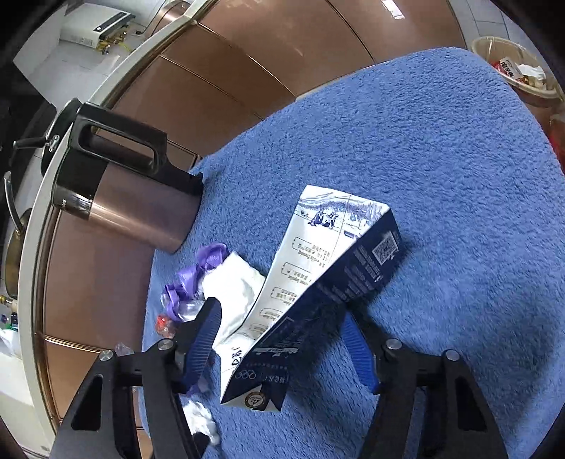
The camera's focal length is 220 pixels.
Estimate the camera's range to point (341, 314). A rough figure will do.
around 0.11 m
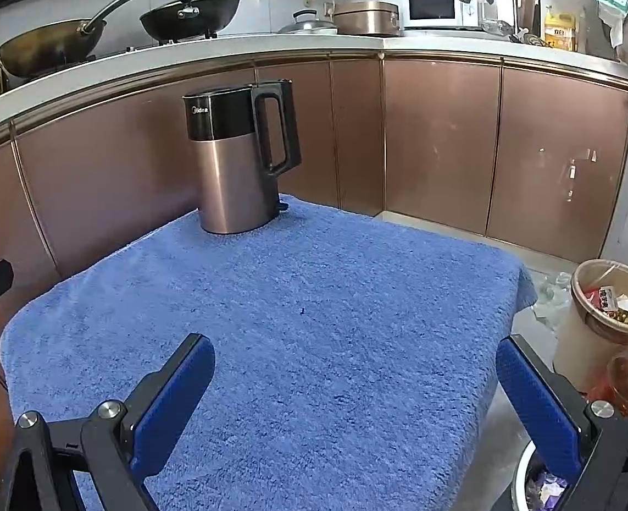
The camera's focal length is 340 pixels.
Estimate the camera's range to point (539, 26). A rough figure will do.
around 0.98 m
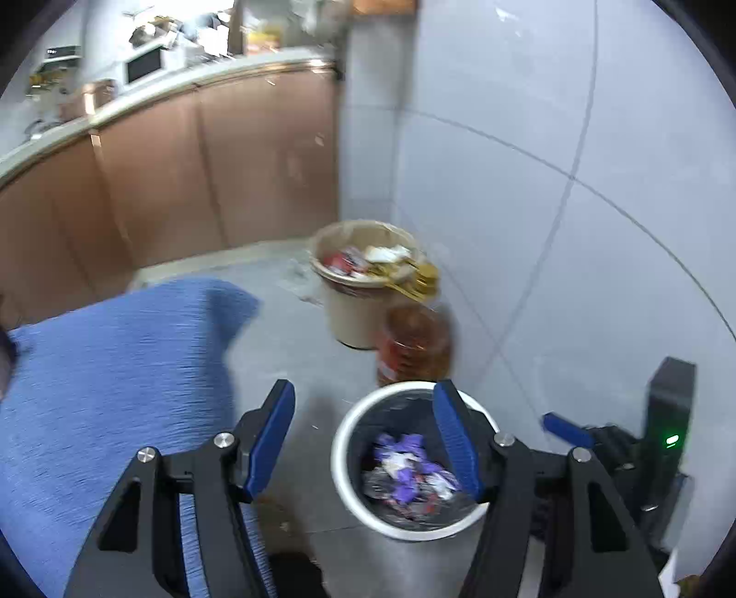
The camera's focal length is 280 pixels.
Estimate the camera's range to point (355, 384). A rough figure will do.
around 0.72 m
